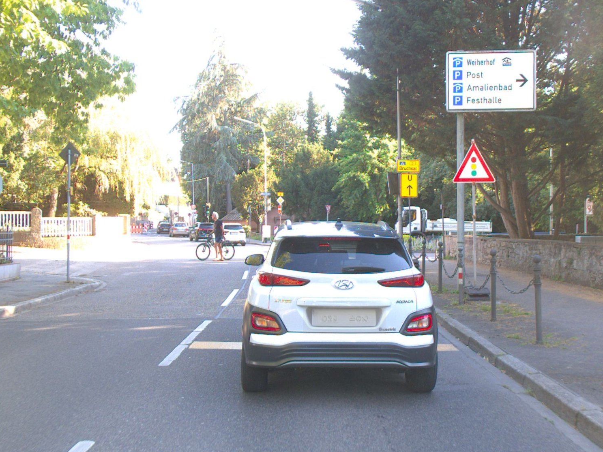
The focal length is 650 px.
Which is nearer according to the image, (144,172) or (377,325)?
(377,325)

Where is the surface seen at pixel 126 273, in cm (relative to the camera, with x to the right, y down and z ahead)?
(-541, 140, 2043)

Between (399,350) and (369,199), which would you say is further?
(369,199)

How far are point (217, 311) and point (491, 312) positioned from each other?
4.66 metres

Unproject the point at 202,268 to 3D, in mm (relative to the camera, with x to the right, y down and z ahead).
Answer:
(-3286, 1342, 21932)

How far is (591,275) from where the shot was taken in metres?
13.9

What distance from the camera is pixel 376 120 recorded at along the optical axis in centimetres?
2470

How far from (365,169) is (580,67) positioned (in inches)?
1717

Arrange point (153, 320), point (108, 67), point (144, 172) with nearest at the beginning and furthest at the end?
point (153, 320), point (108, 67), point (144, 172)

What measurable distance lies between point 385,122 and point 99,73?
1072 cm

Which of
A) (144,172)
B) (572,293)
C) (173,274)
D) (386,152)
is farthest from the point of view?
(386,152)

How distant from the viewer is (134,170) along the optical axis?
104ft

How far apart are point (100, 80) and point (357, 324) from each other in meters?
15.2

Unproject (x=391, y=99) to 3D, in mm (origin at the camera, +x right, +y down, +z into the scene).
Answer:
(3129, -4218, 22805)

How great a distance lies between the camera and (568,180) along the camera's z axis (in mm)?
22595

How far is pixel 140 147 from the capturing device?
31.7m

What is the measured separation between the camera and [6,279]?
53.2 ft

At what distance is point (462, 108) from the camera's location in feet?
44.8

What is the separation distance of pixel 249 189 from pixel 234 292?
52.8 metres

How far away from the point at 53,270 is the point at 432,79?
525 inches

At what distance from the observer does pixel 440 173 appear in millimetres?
53307

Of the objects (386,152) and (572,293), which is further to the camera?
(386,152)

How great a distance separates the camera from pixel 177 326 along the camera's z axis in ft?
31.9
